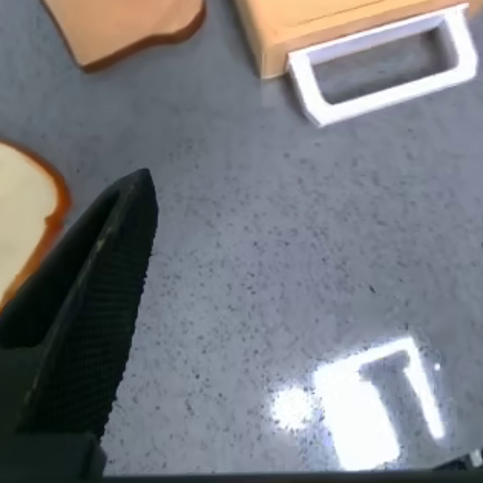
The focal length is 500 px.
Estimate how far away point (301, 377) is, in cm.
40.2
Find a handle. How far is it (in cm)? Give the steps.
Pixel: (448, 20)
Edge pixels: (298, 91), (472, 41)
Size in the image = sqrt((472 - 298)**2 + (91 - 41)**2) = 181 px
True size ~ 14.7 cm
Depth = focal length * true size / size in the image = 500 * 14.7 / 181 = 40.6 cm
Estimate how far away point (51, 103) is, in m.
0.400
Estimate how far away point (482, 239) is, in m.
0.428
